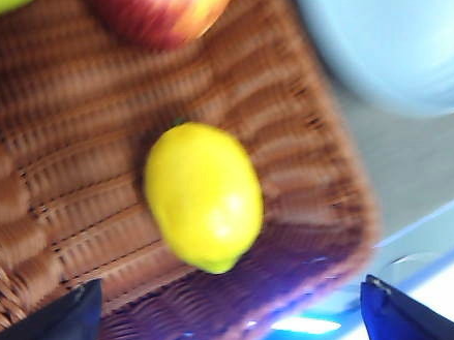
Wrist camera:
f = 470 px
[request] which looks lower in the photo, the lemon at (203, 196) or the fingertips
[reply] The fingertips.
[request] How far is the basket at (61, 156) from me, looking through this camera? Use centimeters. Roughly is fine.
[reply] Roughly 25 cm.
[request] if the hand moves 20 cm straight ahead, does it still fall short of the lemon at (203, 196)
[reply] Nope.
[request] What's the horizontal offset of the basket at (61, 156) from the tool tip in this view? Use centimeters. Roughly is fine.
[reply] 9 cm left.
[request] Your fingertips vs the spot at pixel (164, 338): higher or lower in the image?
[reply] Higher.
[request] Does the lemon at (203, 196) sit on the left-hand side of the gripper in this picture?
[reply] Yep.
